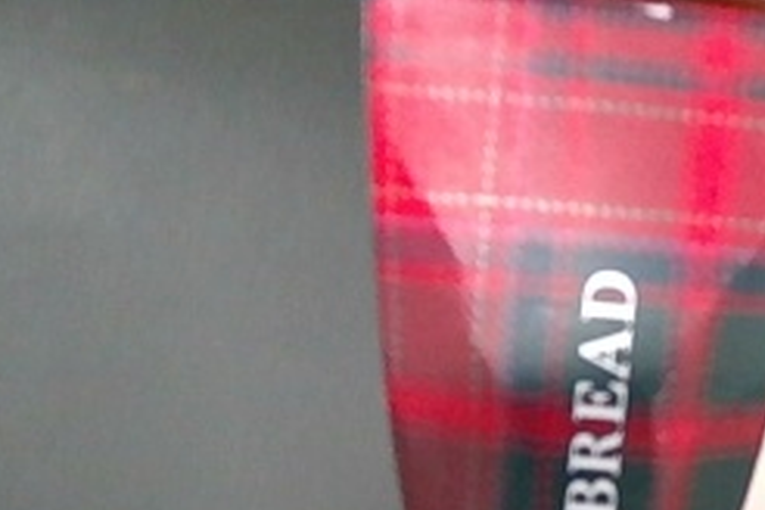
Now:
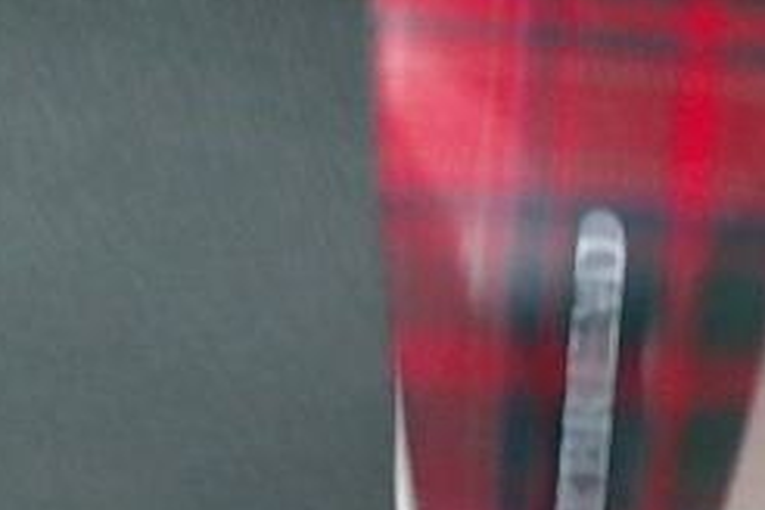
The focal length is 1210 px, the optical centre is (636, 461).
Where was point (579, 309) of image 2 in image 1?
moved
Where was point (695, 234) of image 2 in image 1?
moved
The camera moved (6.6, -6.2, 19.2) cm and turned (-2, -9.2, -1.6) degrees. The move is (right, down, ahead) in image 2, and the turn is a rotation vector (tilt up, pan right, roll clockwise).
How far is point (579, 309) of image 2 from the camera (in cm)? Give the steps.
Match in image 1: it moved, so can't triangulate
Depth ≈ 10.8 cm
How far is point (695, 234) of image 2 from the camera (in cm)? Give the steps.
Match in image 1: it moved, so can't triangulate
Depth ≈ 10.9 cm
